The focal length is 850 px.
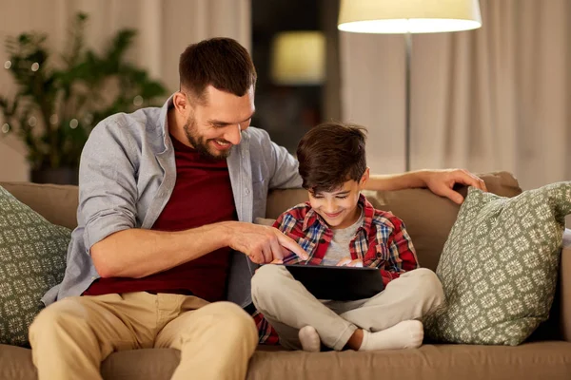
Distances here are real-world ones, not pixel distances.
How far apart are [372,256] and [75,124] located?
2804 mm

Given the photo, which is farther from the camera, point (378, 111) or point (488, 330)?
point (378, 111)

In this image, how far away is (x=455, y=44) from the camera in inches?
204

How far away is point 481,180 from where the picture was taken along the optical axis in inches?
102

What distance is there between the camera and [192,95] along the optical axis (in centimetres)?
237

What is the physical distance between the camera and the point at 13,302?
2232 mm

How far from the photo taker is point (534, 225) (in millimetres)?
2154

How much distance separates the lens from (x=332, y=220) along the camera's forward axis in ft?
7.74

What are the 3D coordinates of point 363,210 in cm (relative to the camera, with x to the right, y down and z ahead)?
(22, 6, 245)

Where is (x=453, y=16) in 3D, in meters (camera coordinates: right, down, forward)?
(0.66, -0.69, 3.36)

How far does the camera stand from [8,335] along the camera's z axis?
2.21 m

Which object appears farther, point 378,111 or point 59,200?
point 378,111

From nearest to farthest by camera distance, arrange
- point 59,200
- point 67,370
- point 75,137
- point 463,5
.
1. point 67,370
2. point 59,200
3. point 463,5
4. point 75,137

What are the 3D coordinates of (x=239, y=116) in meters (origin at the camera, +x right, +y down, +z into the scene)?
(-0.13, -0.20, 2.33)

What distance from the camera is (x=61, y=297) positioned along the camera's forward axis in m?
2.29

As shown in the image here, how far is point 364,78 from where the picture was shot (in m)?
5.22

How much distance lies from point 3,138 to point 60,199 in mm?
2472

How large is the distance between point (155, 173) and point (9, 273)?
0.47 m

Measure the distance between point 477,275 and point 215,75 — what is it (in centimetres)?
88

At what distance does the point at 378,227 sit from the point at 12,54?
10.0ft

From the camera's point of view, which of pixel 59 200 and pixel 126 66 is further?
pixel 126 66

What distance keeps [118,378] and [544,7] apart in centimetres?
407

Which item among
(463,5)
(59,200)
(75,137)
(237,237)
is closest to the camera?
(237,237)
